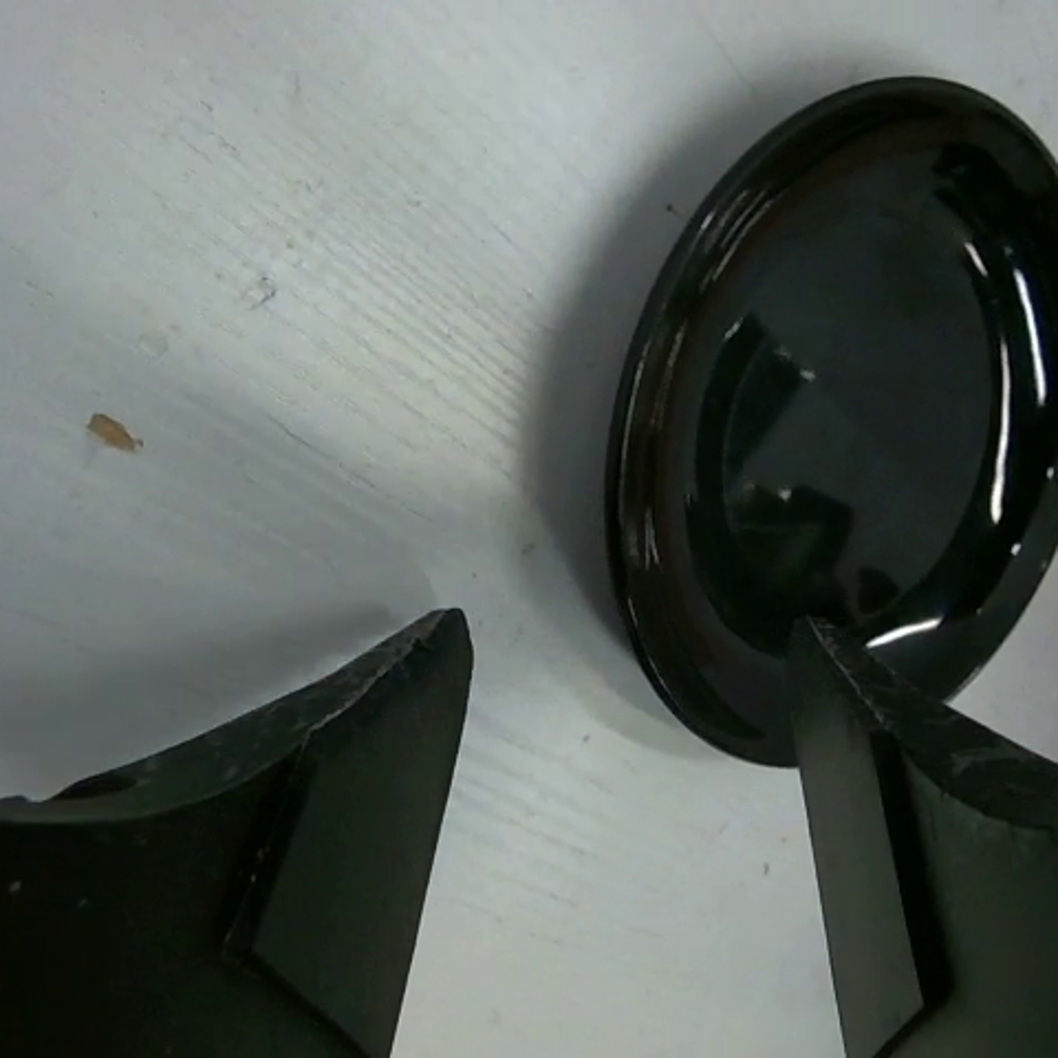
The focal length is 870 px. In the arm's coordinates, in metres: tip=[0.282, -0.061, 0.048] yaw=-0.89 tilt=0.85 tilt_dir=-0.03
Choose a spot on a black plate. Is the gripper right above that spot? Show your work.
Black plate: at (860, 386)
Where the gripper would land: (543, 589)
Error right in the image ~ 0.077 m
Error up in the image ~ 0.035 m
Image right, in the arm's axes = (cos(yaw), sin(yaw)) = (cos(-0.89), sin(-0.89)) = (0.629, -0.777)
Image up, in the arm's axes = (-sin(yaw), cos(yaw)) = (0.777, 0.629)
Move = error right * image right + error up * image up = 0.077 * (0.629, -0.777) + 0.035 * (0.777, 0.629) = (0.076, -0.038) m
Goal = tip + move = (0.282, -0.061) + (0.076, -0.038) = (0.358, -0.099) m
Length of the move = sqrt(0.076**2 + (-0.038)**2) = 0.085 m
Lined up (within 0.02 m)? 0.085 >= 0.02, so no
